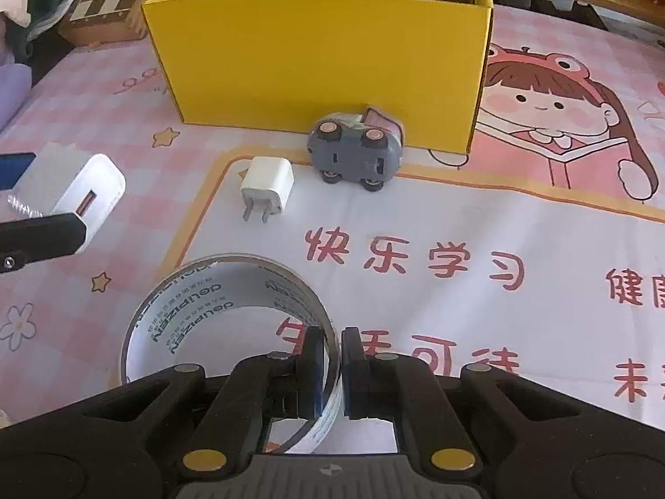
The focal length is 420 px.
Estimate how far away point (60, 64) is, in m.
0.47
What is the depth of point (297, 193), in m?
0.29
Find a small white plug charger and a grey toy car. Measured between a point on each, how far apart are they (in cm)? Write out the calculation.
Small white plug charger: pixel (266, 188), depth ≈ 25.7 cm
Grey toy car: pixel (357, 152), depth ≈ 26.4 cm
Difference across the image ≈ 6.1 cm
Depth difference = 26.4 - 25.7 = 0.7 cm
Distance = √(difference across the image² + depth difference²) = √(6.1² + 0.7²) = 6.1 cm
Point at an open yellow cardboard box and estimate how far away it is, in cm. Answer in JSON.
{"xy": [320, 47], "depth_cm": 25.1}
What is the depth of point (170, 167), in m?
0.32
